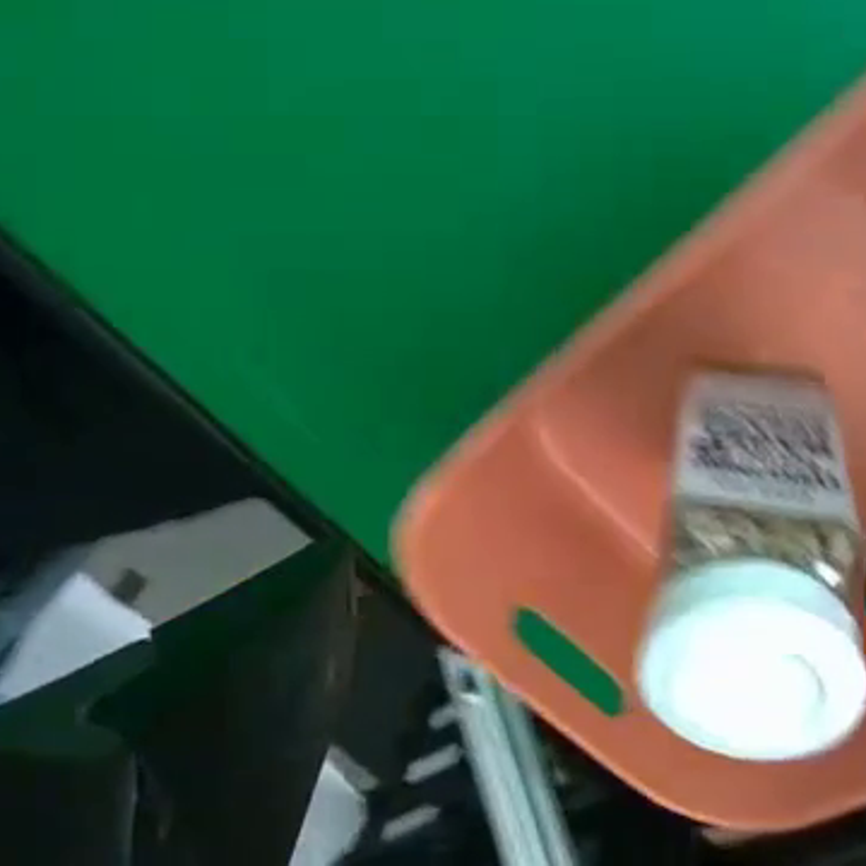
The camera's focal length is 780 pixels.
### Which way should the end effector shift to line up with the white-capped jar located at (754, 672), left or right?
Right.

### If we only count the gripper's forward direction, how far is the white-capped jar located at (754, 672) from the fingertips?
0.9 inches.

